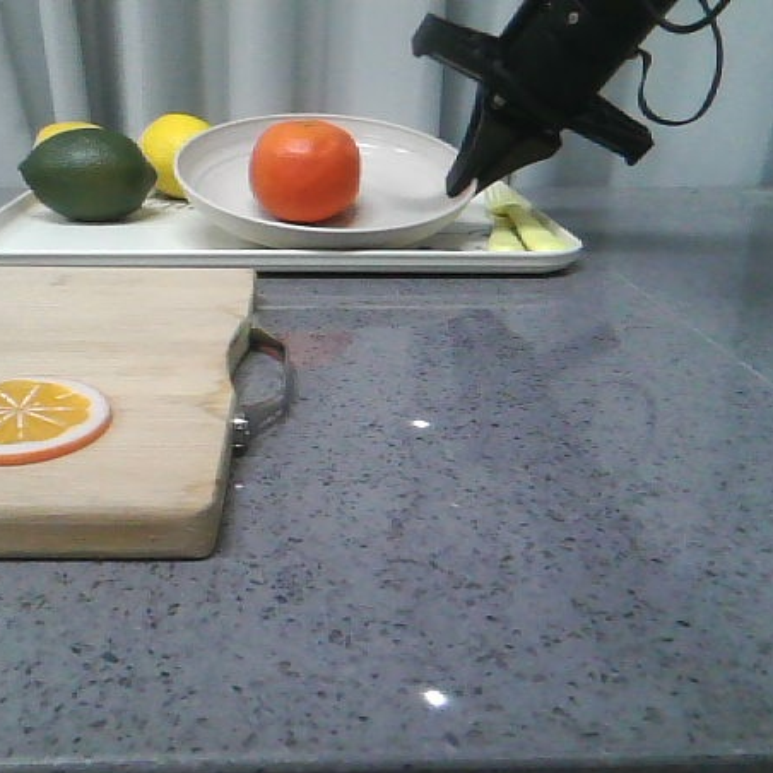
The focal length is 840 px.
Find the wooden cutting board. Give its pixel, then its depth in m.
(23, 448), 0.247 m
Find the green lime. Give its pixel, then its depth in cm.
(72, 177), 57.2 cm
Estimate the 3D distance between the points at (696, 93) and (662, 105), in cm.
3.0
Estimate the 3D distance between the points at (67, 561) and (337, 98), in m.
0.64
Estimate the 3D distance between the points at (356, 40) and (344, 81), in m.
0.04
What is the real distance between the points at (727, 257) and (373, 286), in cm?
48.7
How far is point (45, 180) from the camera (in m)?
0.58
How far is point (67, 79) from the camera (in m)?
0.72
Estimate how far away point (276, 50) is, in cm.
71.8
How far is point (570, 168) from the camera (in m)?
0.78
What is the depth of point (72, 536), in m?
0.23
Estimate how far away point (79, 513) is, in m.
0.23
